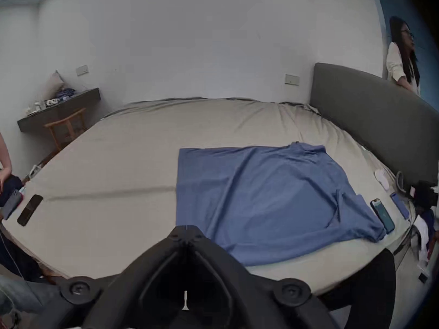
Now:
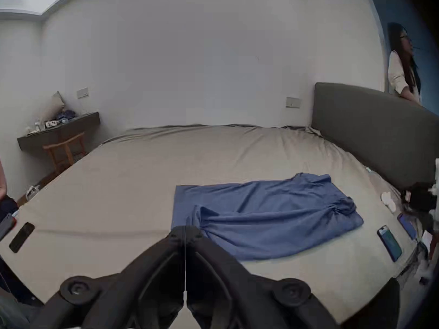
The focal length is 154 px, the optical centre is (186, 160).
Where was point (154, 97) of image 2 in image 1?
[154, 71]
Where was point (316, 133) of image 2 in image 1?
[314, 111]
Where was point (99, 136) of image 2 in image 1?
[100, 111]
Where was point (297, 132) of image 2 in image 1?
[295, 108]
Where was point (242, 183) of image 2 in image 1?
[240, 147]
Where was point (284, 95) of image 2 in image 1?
[283, 73]
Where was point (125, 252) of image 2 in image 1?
[133, 207]
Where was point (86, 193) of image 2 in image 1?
[92, 161]
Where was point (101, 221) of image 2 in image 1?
[109, 183]
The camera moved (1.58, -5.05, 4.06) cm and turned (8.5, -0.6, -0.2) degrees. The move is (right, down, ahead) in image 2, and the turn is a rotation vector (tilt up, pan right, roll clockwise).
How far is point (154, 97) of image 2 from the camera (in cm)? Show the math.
In image 1: (154, 71)
Lens distortion: too large to triangulate
Depth by eye ≈ 134.4 cm
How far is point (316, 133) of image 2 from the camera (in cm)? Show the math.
In image 1: (314, 111)
Lens distortion: too large to triangulate
Depth by eye ≈ 109.9 cm
